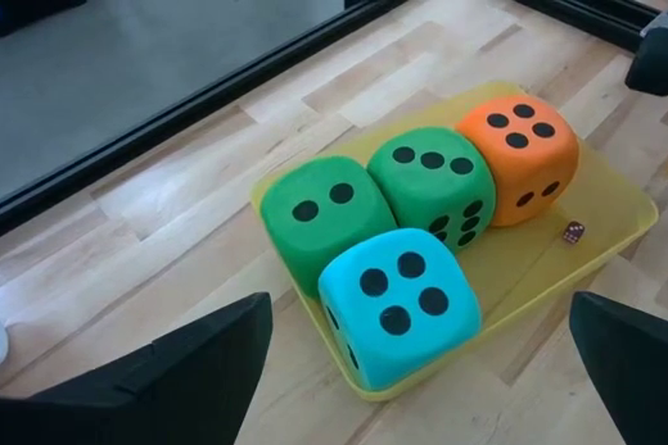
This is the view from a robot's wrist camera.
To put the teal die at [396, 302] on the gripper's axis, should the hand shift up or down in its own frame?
down

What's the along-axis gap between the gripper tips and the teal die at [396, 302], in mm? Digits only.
112

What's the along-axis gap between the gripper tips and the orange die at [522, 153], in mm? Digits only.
212

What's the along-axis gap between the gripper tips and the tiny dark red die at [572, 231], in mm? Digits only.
238

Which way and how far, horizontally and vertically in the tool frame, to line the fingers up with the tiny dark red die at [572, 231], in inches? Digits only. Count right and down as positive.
[5.8, 2.5]

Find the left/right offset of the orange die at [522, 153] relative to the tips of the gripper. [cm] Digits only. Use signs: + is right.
8.9

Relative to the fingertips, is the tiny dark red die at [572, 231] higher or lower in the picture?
higher

